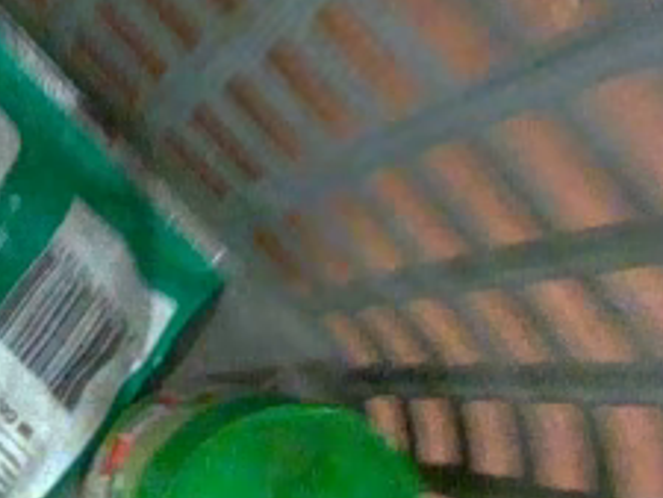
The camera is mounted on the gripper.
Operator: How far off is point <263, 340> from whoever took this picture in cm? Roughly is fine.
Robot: The estimated depth of point <263, 340> from the camera is 31 cm.
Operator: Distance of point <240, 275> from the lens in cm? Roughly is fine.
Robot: Point <240, 275> sits 31 cm from the camera.
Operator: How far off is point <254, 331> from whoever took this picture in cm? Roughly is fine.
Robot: Looking through the camera, point <254, 331> is about 31 cm away.
